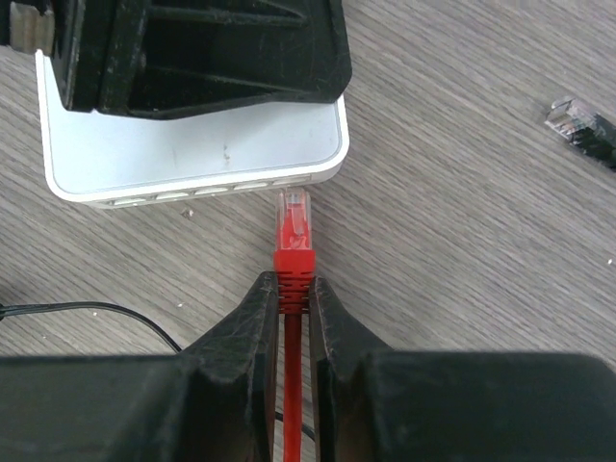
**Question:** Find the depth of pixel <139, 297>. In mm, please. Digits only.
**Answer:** 157

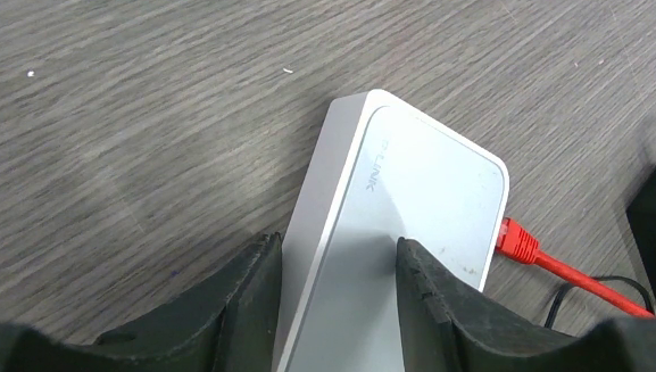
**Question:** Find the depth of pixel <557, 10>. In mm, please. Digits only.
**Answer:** 222

